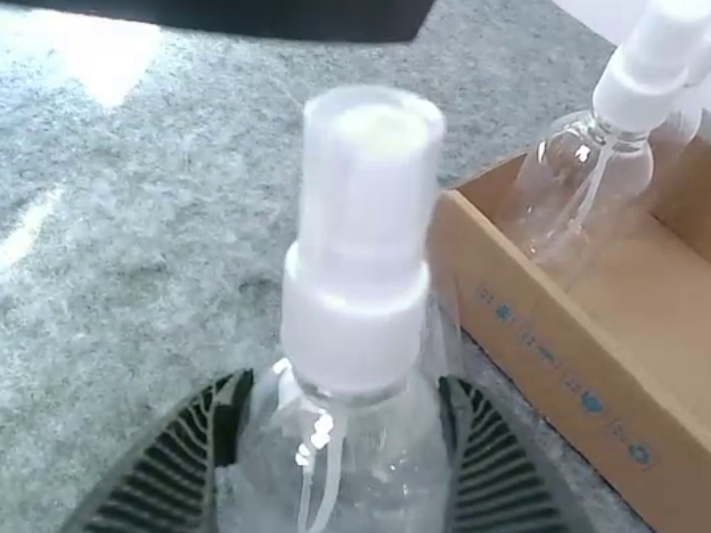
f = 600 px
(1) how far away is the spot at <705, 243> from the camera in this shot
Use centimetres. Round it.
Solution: 33
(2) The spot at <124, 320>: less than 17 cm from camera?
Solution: nope
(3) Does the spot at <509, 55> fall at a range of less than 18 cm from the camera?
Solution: nope
